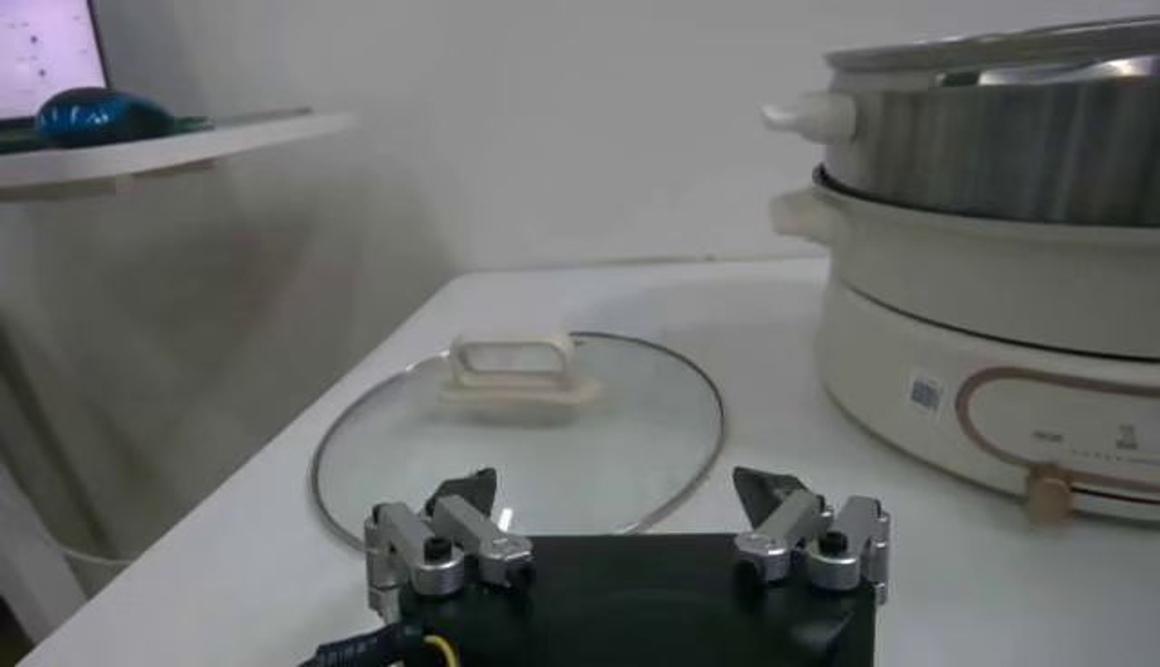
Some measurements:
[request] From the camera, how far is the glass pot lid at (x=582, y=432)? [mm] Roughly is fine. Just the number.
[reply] 408
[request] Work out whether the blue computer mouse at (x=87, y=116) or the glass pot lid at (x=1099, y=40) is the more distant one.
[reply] blue computer mouse
